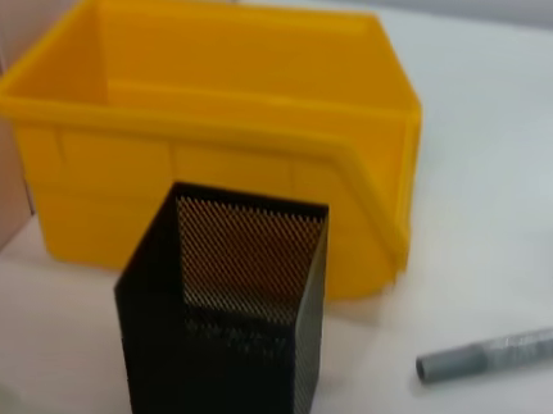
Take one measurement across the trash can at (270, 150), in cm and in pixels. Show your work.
Physical size ≈ 23.0 cm
Edges: (12, 128), (416, 163)
Size in pixels = √((416 - 12)² + (163 - 128)²) = 406 px
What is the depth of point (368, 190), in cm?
38.0
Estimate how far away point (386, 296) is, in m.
0.454
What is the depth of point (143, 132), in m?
0.391
